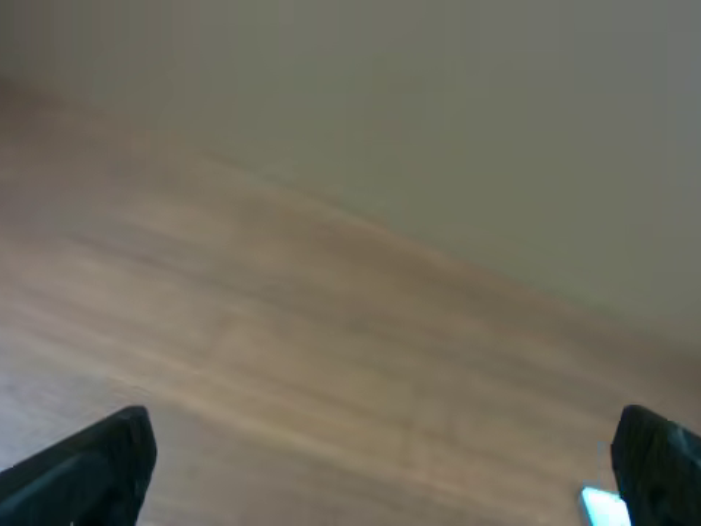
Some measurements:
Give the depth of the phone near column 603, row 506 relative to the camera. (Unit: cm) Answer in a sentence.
From the viewpoint of this photo, the phone near column 603, row 506 is 34.5 centimetres away.
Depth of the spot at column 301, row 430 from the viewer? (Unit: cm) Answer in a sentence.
The range from the camera to the spot at column 301, row 430 is 32.5 centimetres.
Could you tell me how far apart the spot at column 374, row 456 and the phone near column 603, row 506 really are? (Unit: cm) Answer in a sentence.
Measured point to point, the spot at column 374, row 456 and the phone near column 603, row 506 are 18.6 centimetres apart.
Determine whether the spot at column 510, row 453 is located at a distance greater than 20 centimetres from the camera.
Yes.
